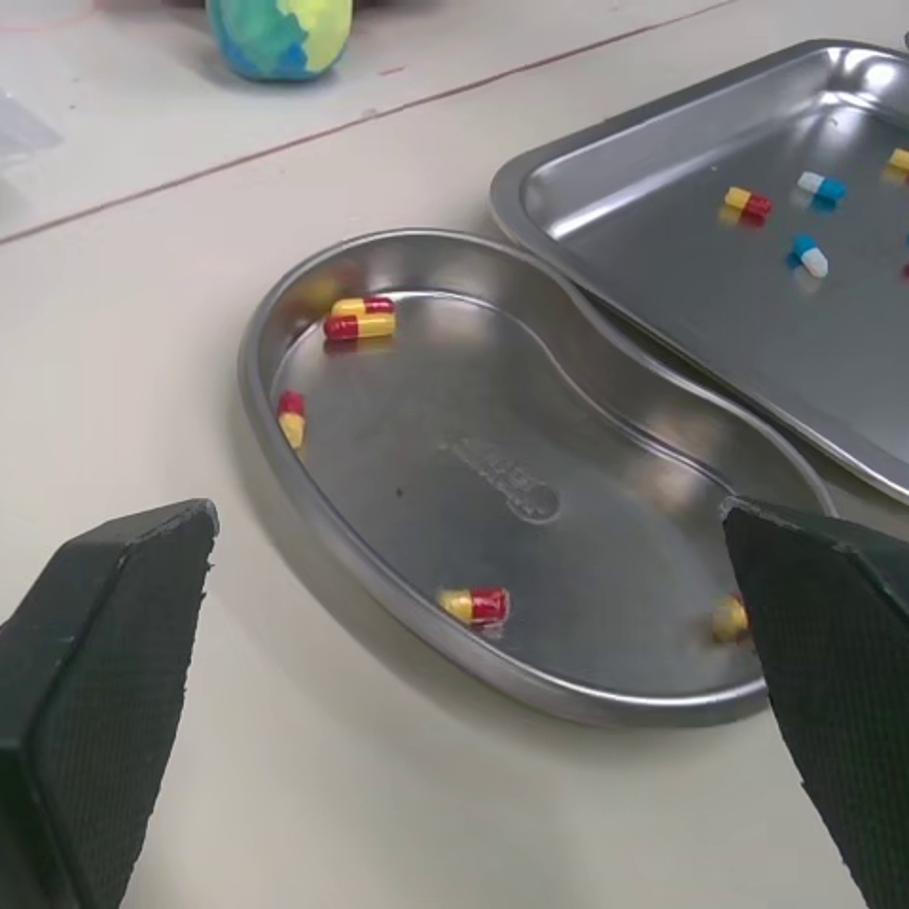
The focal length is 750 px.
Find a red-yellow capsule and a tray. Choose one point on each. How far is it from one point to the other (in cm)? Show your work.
Red-yellow capsule: at (375, 322), depth ≈ 24.1 cm
Tray: at (502, 445), depth ≈ 21.7 cm
Offset across the image ≈ 5.5 cm
Depth offset = 24.1 - 21.7 = 2.4 cm
Straight-line distance = √(offset across the image² + depth offset²) = √(5.5² + 2.4²) = 6.0 cm
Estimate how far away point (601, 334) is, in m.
0.224
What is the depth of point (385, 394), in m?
0.227
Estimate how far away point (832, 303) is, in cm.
27.6
